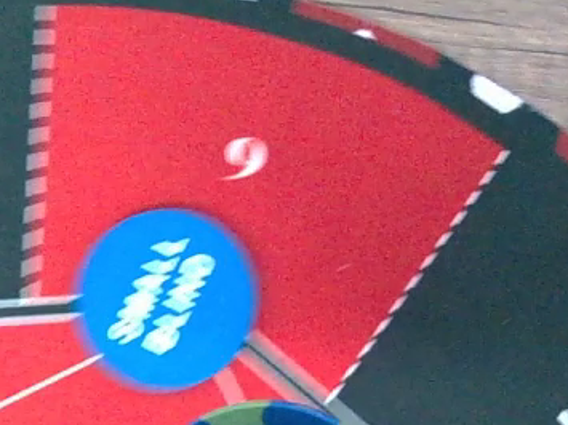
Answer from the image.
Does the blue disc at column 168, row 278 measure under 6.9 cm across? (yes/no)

yes

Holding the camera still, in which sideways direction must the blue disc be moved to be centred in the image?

right

